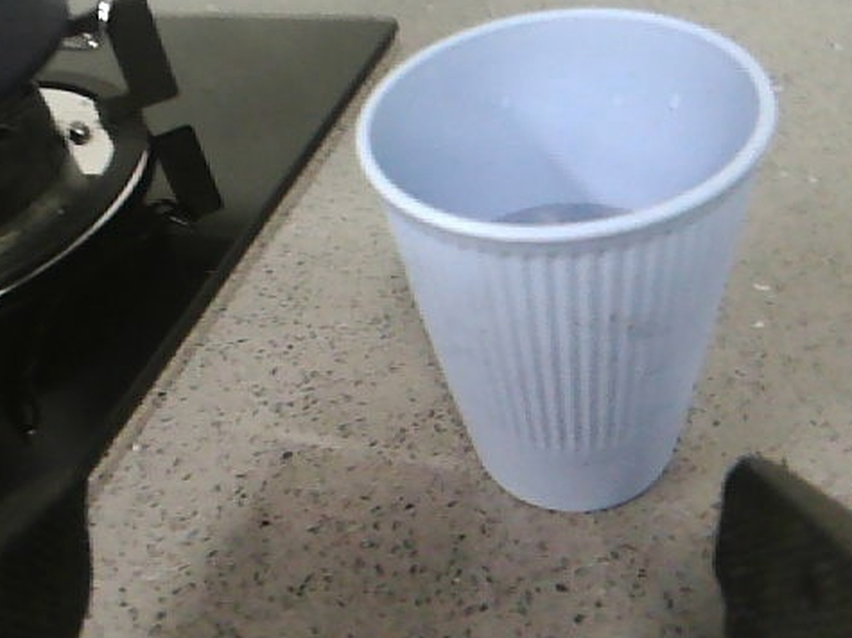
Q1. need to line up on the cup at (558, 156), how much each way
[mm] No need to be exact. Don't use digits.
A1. Right: thirty-eight millimetres, up: twenty-five millimetres

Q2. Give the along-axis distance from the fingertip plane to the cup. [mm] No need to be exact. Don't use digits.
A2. One hundred eighteen millimetres

